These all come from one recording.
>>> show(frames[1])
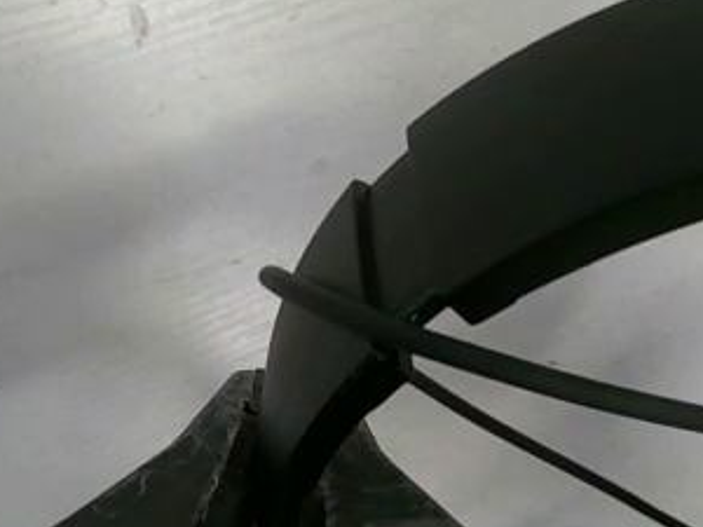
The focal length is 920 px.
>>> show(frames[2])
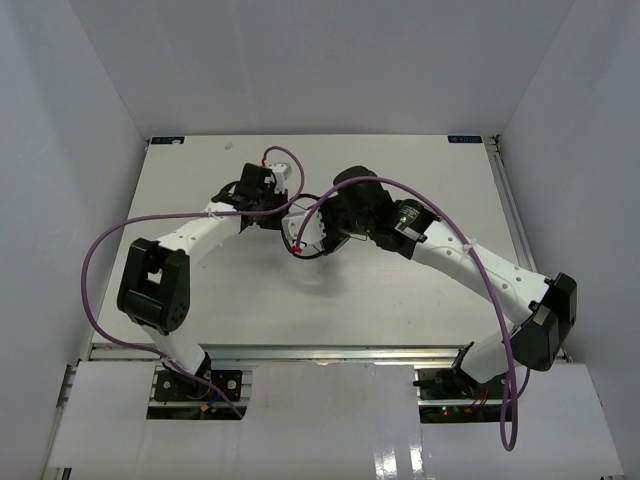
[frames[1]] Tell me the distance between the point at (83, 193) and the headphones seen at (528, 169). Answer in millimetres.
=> About 154 mm
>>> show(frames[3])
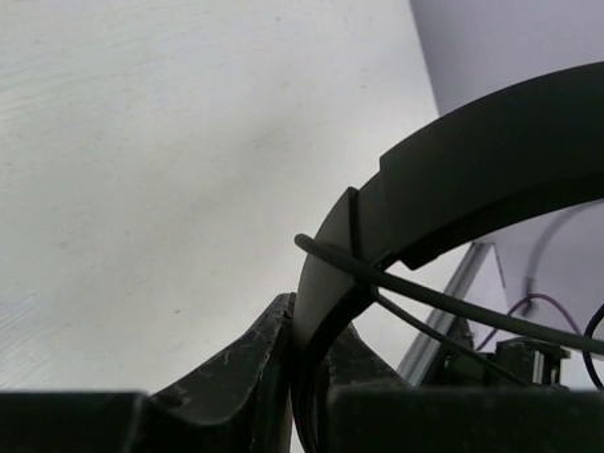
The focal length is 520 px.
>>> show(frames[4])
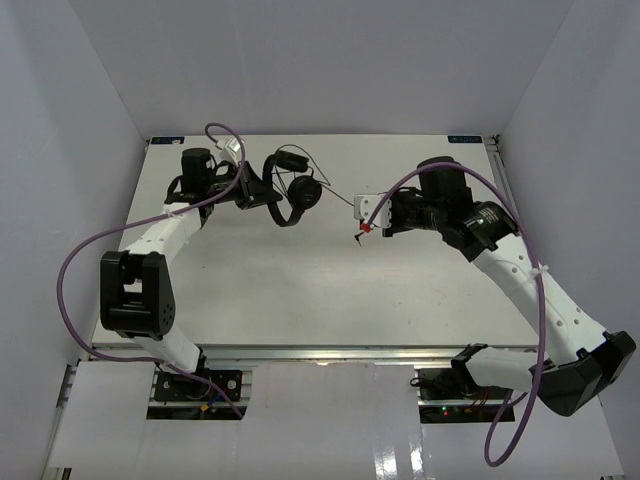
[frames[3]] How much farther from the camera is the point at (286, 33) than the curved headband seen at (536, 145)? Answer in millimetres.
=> About 409 mm
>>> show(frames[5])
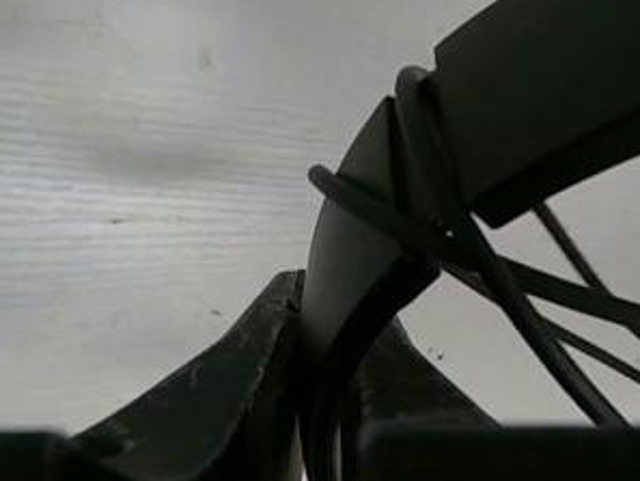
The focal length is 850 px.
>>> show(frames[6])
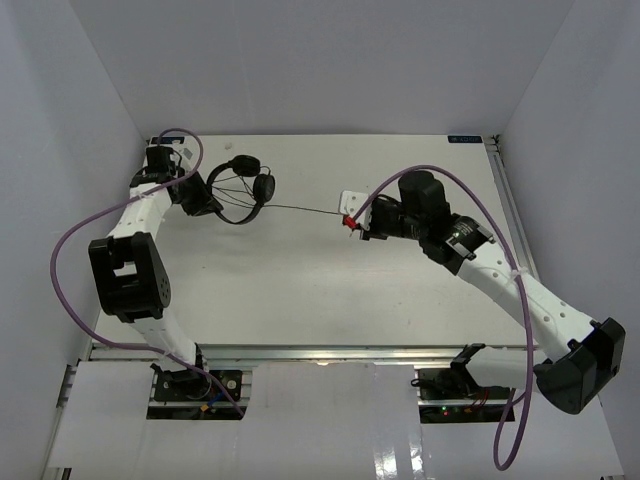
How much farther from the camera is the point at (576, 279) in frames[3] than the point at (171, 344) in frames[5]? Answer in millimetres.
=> 568 mm
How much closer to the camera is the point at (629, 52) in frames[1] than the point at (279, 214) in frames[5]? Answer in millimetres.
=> 187 mm
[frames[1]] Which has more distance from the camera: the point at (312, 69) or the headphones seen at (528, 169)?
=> The point at (312, 69)
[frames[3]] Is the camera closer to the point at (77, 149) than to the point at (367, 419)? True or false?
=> False
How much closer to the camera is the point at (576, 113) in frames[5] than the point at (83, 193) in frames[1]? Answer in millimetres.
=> 140 mm
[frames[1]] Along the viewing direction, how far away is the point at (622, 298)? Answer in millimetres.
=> About 263 mm
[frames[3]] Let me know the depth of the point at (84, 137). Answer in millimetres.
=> About 314 mm
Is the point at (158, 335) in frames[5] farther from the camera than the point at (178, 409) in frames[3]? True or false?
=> True
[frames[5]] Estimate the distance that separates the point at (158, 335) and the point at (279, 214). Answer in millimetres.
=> About 53 mm
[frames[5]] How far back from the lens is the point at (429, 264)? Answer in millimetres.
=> About 82 mm
